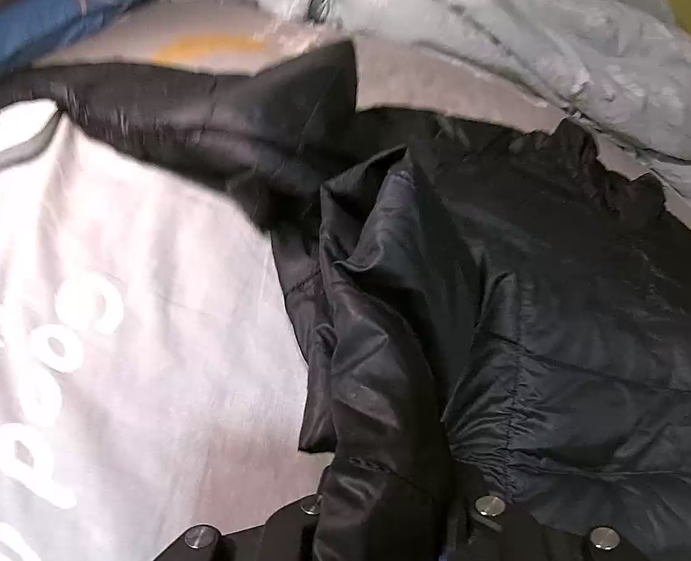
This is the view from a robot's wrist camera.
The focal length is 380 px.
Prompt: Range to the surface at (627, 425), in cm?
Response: 14.7 centimetres

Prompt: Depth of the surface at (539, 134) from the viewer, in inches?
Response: 13.1 inches

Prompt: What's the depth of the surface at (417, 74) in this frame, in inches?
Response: 17.9 inches

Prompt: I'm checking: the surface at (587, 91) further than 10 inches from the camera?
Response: yep

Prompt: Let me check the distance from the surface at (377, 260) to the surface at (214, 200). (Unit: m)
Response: 0.129 metres

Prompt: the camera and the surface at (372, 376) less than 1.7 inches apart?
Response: nope

